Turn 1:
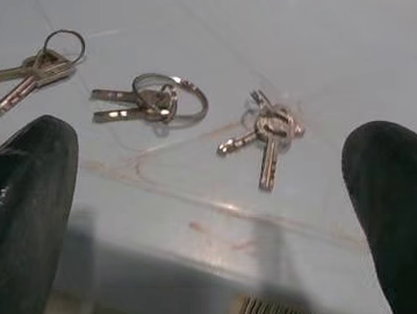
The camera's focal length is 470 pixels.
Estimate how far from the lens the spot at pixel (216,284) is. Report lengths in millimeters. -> ~176 millimetres
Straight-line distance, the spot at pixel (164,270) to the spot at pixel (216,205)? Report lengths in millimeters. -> ~37 millimetres
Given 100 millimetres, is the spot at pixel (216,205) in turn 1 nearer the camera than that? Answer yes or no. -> no
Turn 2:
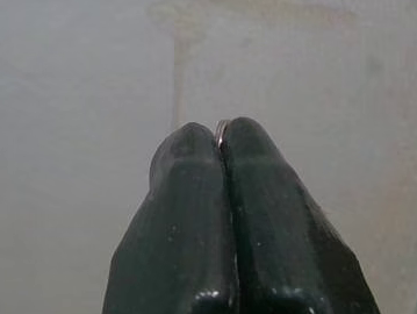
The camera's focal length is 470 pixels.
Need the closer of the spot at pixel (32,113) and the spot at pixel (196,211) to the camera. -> the spot at pixel (196,211)
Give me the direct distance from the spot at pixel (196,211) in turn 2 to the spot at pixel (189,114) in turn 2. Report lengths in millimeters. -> ~433 millimetres
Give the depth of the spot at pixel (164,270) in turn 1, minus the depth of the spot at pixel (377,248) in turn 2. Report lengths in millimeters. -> -361 millimetres
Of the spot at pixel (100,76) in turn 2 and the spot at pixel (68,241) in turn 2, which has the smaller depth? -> the spot at pixel (100,76) in turn 2
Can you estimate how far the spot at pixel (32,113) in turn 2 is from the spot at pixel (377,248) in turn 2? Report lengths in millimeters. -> ~415 millimetres
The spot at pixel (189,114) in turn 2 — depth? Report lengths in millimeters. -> ~496 millimetres
